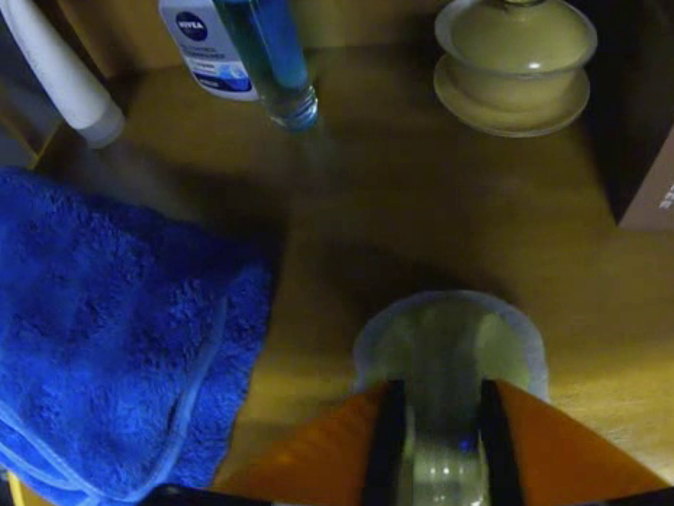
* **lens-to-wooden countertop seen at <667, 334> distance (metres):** 0.17
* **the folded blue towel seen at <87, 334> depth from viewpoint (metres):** 0.16
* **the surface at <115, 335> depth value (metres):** 0.16
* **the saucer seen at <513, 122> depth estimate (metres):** 0.22
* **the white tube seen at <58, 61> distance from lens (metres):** 0.23
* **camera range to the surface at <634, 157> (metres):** 0.17
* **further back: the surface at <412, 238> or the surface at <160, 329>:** surface at <412, 238>
